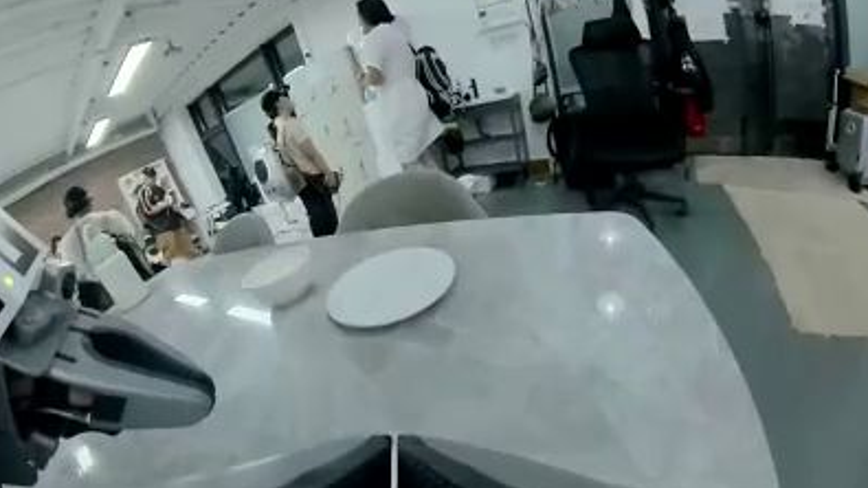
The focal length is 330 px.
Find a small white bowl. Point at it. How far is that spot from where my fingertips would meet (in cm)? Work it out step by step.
Where the fingertips would meet: pixel (376, 434), depth: about 10.7 cm
Small white bowl: pixel (280, 280), depth: about 40.3 cm
Ahead = object depth - fingertip depth = 40.3 - 10.7 = 29.6 cm
Right of the fingertips: about -13.9 cm
Down from the fingertips: about -5.1 cm
Straight-line distance = sqrt(ahead^2 + right^2 + down^2) = sqrt(29.6^2 + (-13.9)^2 + (-5.1)^2) = 33.1 cm
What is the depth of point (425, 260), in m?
0.413
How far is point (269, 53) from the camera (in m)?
3.757
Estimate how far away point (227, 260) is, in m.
0.732
